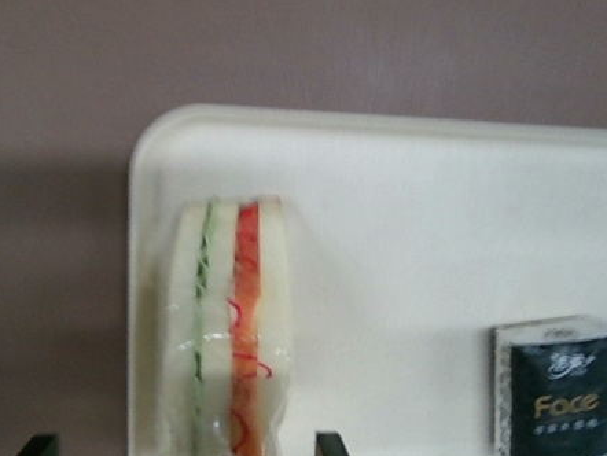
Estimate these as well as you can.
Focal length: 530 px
the sandwich at (230, 366) observed depth (centimeters): 18
depth reading for the surface at (87, 3) (centimeters): 24
the cream tray at (436, 201) distance from the sandwich at (230, 366) (centimeters): 14
